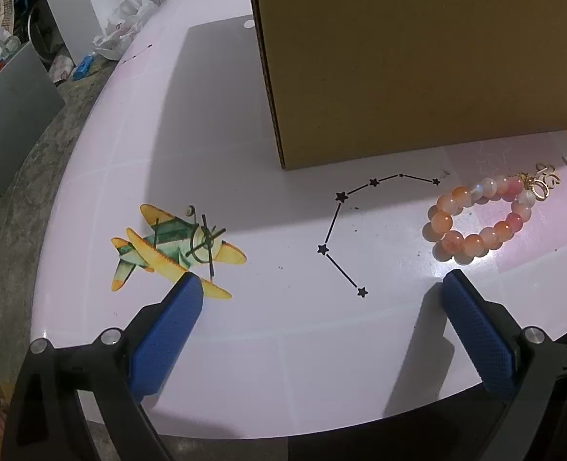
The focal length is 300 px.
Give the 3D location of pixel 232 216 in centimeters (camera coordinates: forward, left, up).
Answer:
(13.7, 2.4, 0.6)

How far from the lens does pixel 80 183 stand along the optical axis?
0.161m

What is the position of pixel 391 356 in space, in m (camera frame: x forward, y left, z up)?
(0.102, -0.040, -0.050)

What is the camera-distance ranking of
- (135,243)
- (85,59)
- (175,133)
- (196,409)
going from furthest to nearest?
(85,59), (175,133), (135,243), (196,409)

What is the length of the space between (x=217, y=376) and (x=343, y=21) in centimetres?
13.4

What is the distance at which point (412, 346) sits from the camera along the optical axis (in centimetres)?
10.3

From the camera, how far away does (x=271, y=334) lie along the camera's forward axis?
113 millimetres

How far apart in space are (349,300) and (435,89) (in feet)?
0.310

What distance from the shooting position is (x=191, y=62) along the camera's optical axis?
0.204 metres

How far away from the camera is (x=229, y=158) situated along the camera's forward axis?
15.2 centimetres

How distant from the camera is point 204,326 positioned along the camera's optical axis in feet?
0.381

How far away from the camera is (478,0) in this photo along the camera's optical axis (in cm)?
6.1

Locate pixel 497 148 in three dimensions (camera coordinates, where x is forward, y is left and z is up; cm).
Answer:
(13.5, -12.4, 4.5)

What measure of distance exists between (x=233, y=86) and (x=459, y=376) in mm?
206

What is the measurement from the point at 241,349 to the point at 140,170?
11.4 cm

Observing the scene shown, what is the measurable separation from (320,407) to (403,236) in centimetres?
8.0

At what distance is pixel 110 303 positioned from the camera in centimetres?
12.4

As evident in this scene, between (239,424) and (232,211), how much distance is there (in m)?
0.094

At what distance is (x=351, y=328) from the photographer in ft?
0.359

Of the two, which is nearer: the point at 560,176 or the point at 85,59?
the point at 560,176

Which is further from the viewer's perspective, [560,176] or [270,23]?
[560,176]

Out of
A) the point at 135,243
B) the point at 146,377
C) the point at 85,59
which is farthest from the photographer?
the point at 85,59

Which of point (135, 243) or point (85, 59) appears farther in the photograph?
point (85, 59)
